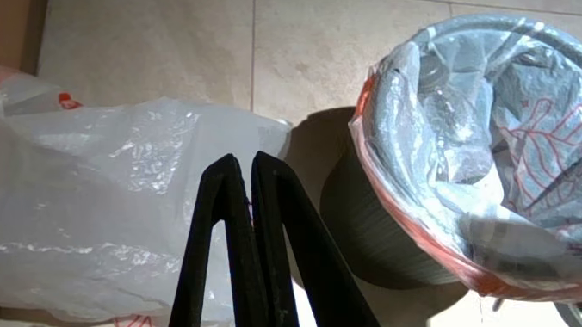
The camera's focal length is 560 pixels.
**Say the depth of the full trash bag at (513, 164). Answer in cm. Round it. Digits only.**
66

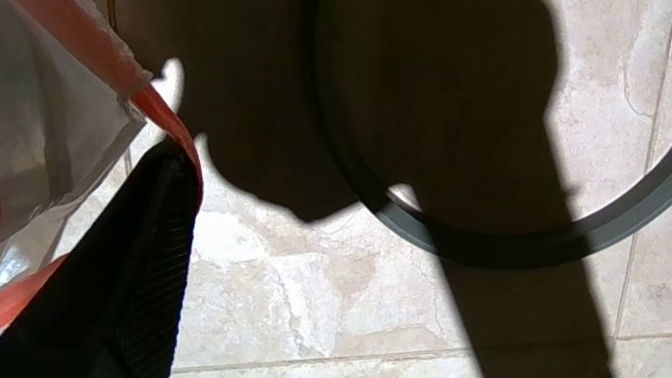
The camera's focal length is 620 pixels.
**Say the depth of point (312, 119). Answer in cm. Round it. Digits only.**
34

